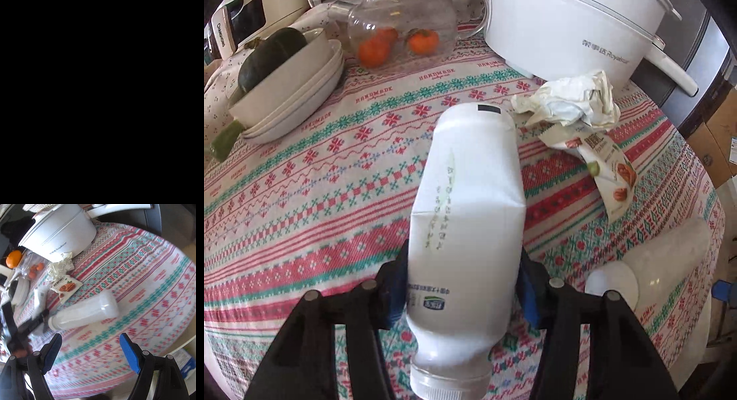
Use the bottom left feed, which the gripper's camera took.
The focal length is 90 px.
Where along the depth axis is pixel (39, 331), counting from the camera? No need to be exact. About 23 centimetres
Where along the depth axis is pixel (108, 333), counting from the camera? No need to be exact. About 17 centimetres
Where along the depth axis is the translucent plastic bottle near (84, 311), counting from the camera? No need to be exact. About 16 centimetres
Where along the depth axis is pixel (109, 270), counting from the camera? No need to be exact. About 21 centimetres
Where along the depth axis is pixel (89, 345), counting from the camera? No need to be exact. About 18 centimetres
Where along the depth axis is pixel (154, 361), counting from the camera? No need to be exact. About 6 centimetres
